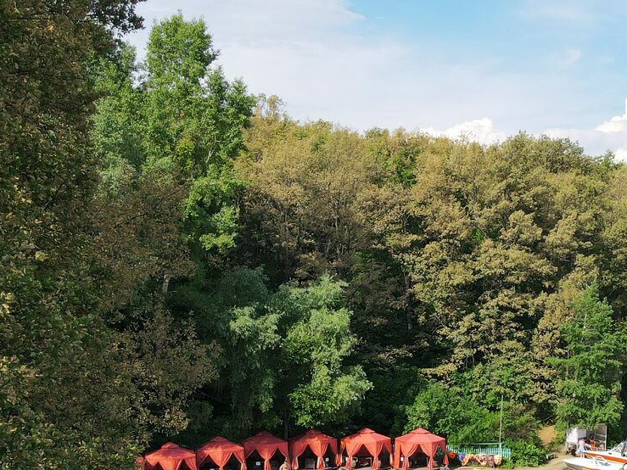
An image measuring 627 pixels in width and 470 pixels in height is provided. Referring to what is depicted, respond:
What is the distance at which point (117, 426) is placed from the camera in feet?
52.7

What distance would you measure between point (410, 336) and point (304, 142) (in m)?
11.1

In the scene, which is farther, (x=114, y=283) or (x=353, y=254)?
(x=353, y=254)

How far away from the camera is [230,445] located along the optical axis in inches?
1319

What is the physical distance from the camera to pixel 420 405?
1538 inches

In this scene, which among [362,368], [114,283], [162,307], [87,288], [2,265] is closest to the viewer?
[2,265]

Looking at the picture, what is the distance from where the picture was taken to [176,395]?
32983mm

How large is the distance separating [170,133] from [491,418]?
19.9 metres

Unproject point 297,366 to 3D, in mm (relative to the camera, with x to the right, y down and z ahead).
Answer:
(-624, 5495, 35362)

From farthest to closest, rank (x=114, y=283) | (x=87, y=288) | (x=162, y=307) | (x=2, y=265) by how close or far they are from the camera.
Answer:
1. (x=162, y=307)
2. (x=114, y=283)
3. (x=87, y=288)
4. (x=2, y=265)

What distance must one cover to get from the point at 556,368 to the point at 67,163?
1326 inches

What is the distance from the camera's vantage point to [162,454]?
32.7 meters

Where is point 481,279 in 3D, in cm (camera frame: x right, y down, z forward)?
(860, 224, 4224)

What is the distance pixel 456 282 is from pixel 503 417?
7.14 meters

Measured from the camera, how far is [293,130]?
177ft

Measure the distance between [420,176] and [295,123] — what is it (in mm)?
16961

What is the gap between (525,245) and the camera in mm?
42709

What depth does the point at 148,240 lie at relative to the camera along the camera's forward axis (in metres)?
25.7

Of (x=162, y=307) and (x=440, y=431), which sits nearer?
(x=162, y=307)

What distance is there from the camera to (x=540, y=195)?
4330 centimetres

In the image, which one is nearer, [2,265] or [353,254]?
[2,265]

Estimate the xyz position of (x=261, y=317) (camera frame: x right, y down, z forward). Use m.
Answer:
(-1.98, 3.34, 34.23)

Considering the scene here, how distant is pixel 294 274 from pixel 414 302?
656 centimetres
